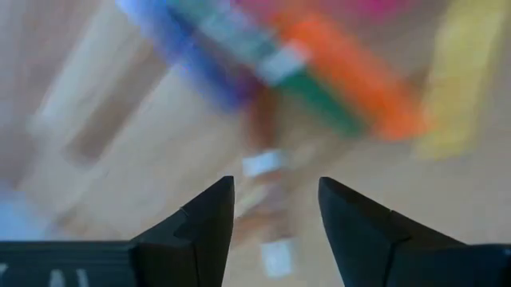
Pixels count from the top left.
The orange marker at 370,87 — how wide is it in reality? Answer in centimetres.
Approximately 2.3 cm.
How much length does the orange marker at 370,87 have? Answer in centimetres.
Approximately 8.6 cm.
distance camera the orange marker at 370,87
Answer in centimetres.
Approximately 12.4 cm.
